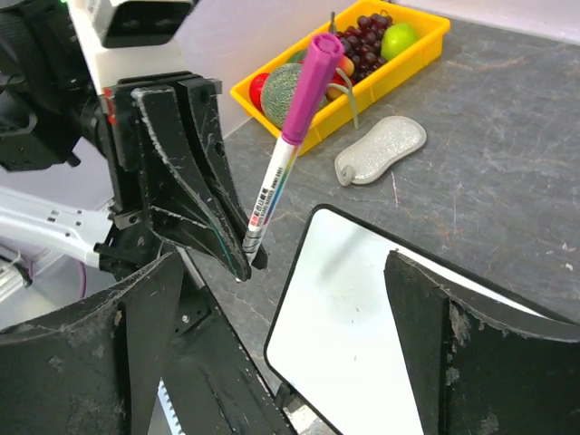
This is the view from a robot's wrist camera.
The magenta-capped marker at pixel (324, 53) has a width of 1.1 cm.
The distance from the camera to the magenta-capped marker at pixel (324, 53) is 12.3 cm.
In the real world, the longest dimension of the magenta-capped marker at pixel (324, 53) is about 4.5 cm.
